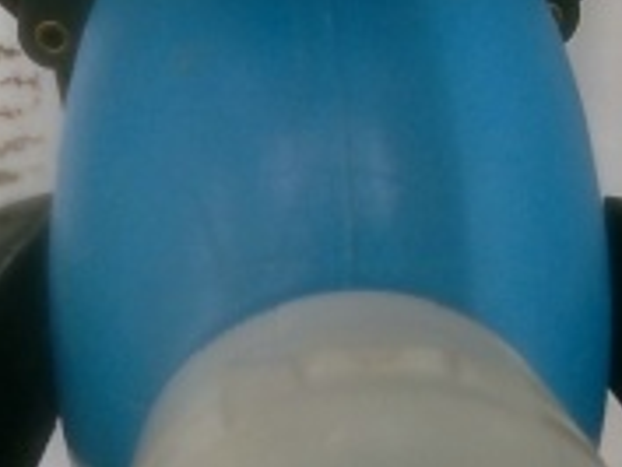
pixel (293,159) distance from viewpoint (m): 0.069
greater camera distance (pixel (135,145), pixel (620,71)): pixel (620,71)
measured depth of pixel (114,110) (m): 0.076
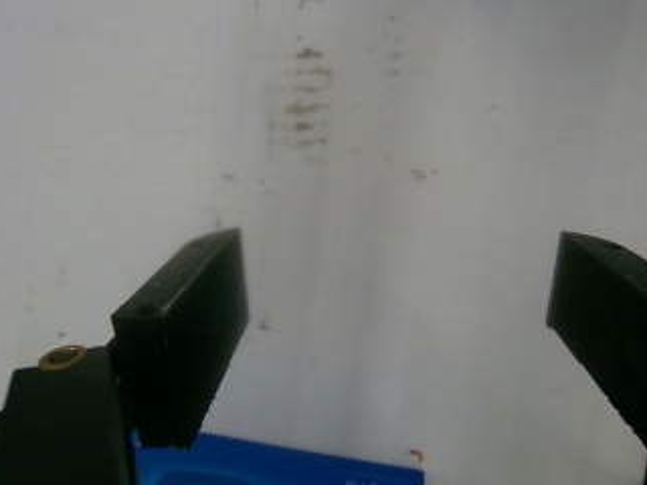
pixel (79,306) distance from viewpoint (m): 0.328
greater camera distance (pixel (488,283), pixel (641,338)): pixel (488,283)
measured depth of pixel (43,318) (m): 0.334
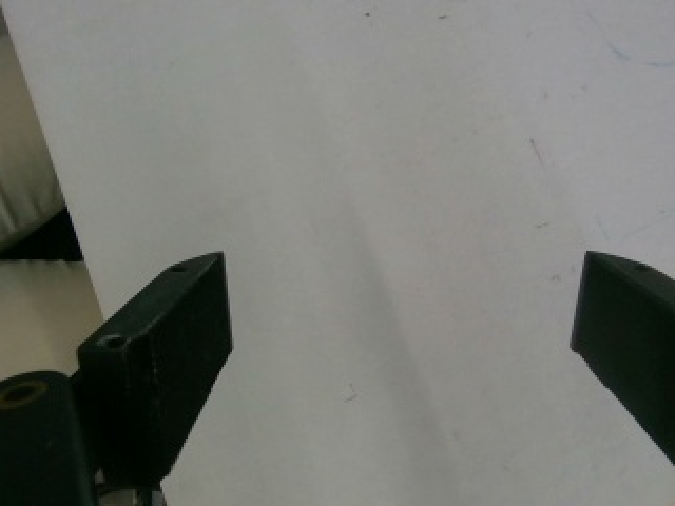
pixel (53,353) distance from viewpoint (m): 0.351
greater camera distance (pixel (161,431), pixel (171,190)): pixel (171,190)
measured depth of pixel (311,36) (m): 0.249
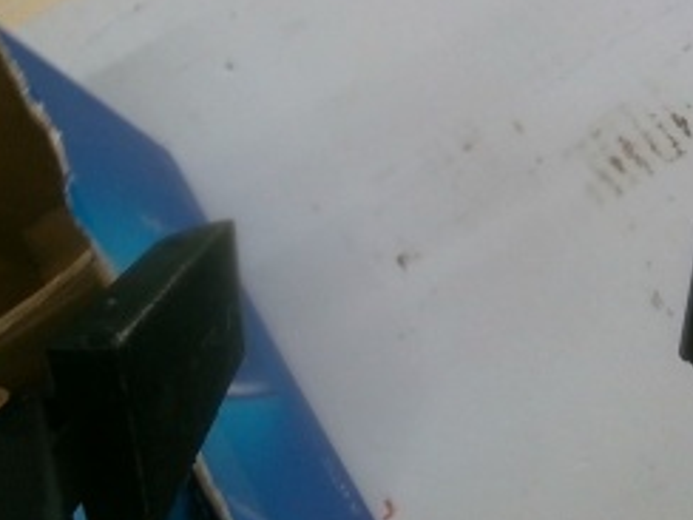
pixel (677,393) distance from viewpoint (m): 0.323
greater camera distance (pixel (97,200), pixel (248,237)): pixel (248,237)
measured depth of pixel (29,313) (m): 0.203
